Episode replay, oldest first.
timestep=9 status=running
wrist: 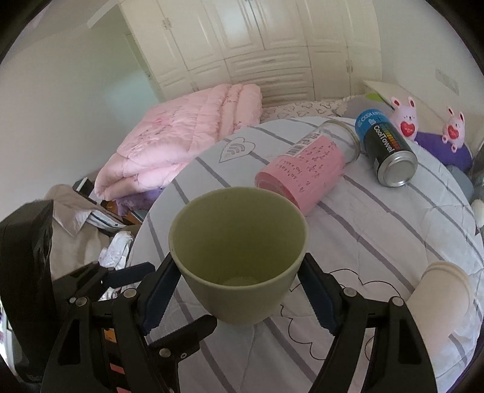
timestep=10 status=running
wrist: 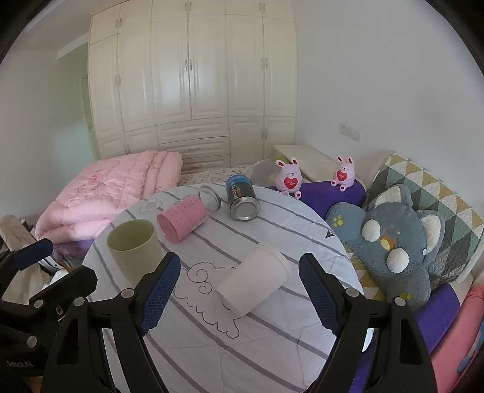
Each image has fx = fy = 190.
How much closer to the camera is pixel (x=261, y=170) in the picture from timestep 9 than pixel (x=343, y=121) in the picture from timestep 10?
102.6 centimeters
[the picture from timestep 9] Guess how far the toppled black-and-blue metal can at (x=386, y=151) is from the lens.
16.4 centimeters
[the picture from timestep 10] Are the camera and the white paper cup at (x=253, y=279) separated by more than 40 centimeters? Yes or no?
no
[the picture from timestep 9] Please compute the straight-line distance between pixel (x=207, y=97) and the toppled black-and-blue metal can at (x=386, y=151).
121.9 centimeters
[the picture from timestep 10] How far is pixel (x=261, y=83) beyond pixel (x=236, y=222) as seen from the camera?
129.3 centimeters
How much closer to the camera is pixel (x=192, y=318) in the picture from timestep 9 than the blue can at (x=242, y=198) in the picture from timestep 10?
22.1 centimeters
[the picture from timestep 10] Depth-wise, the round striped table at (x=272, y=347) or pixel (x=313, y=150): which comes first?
the round striped table at (x=272, y=347)
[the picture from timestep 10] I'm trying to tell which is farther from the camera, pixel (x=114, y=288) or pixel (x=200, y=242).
pixel (x=200, y=242)
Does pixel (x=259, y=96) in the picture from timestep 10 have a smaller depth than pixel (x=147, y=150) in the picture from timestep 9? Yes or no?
no
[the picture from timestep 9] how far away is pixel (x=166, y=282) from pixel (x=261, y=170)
13.8 centimeters
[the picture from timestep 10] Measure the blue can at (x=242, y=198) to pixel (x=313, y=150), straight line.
160.1 centimeters
